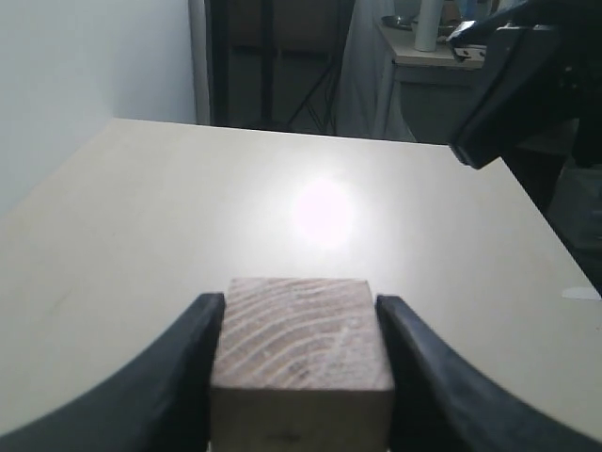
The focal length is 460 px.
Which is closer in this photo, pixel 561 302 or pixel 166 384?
pixel 166 384

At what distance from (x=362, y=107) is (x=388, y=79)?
45.5 cm

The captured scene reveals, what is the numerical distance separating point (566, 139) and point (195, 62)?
4.739ft

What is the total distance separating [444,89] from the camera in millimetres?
1646

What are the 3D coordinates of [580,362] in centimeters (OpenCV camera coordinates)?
(25.8, 14.4, 42.8)

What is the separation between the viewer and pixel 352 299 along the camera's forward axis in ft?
0.37

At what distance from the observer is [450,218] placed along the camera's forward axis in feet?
2.06

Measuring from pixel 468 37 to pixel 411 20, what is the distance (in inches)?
66.73

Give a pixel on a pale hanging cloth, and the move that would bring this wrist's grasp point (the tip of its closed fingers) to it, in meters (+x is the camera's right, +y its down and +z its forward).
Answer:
[362,76], offset (0.293, -0.628, 2.039)

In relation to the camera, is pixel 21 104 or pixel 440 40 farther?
pixel 440 40

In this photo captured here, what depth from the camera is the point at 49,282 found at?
479mm

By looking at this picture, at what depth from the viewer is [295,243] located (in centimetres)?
56.1

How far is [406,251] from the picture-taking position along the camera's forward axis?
0.56 m

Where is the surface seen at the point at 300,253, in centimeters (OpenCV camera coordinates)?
(0.1, 5.7, 54.3)

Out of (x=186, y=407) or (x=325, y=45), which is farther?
(x=325, y=45)

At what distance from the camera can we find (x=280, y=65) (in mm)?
3306

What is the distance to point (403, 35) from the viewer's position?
1754 millimetres

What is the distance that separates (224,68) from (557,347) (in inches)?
50.83
